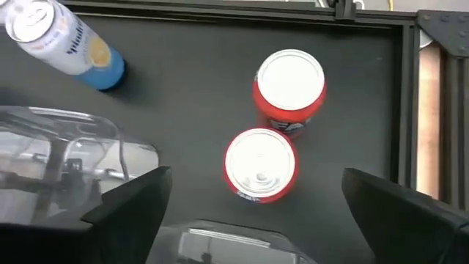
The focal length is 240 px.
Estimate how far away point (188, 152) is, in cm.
32.7
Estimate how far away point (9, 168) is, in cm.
35.3
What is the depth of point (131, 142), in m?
0.339
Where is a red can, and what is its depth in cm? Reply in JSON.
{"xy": [289, 87], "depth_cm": 20.2}
